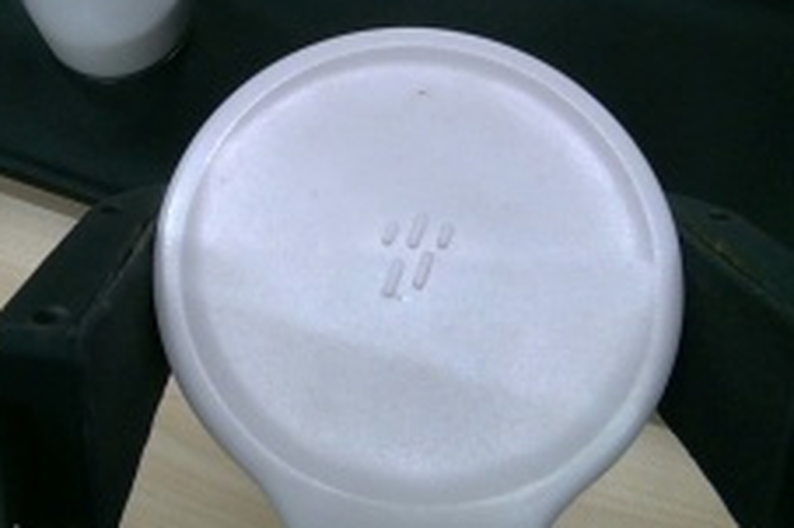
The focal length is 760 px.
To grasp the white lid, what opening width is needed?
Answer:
5.3 cm
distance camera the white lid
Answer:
7.7 cm
